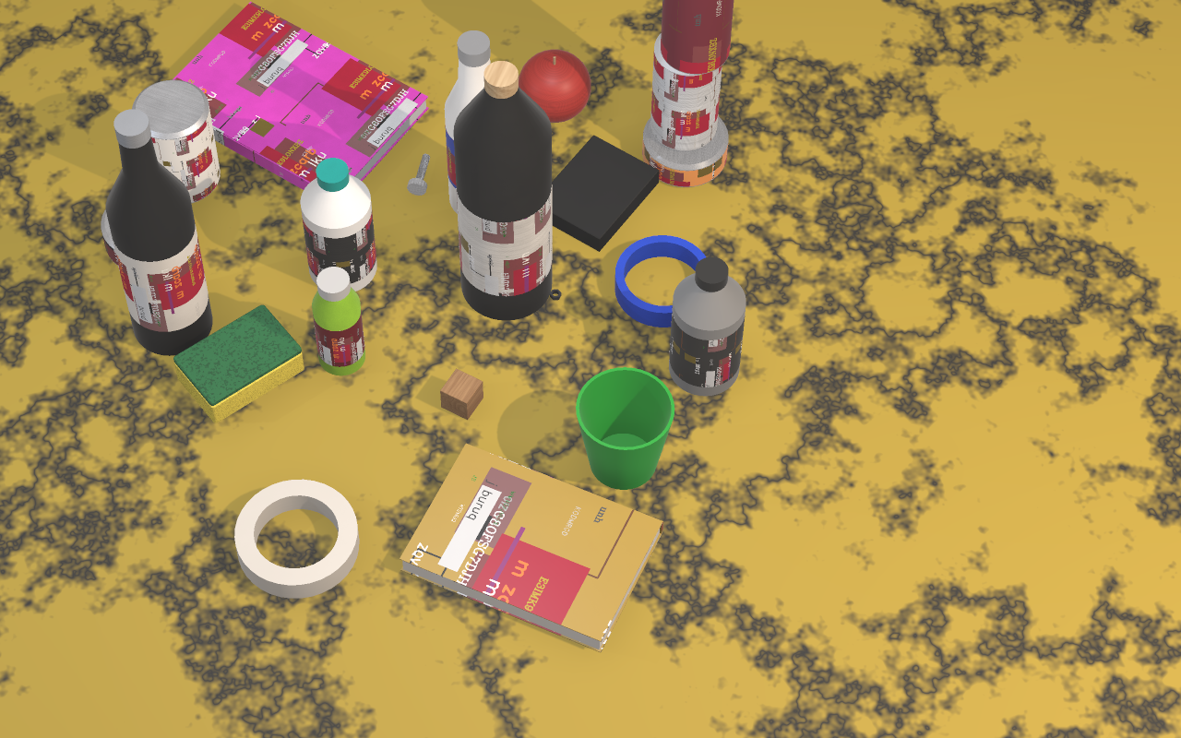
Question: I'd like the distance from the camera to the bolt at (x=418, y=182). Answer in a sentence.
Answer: The camera is 9 feet from the bolt at (x=418, y=182).

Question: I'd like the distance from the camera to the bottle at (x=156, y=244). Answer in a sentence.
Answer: The camera is 8 feet from the bottle at (x=156, y=244).

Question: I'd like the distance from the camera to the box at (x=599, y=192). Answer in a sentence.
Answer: The camera is 9 feet from the box at (x=599, y=192).

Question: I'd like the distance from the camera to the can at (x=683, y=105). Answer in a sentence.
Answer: The camera is 8 feet from the can at (x=683, y=105).

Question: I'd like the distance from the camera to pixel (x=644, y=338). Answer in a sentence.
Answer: The camera is 8 feet from pixel (x=644, y=338).

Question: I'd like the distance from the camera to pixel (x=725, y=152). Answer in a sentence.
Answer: The camera is 9 feet from pixel (x=725, y=152).

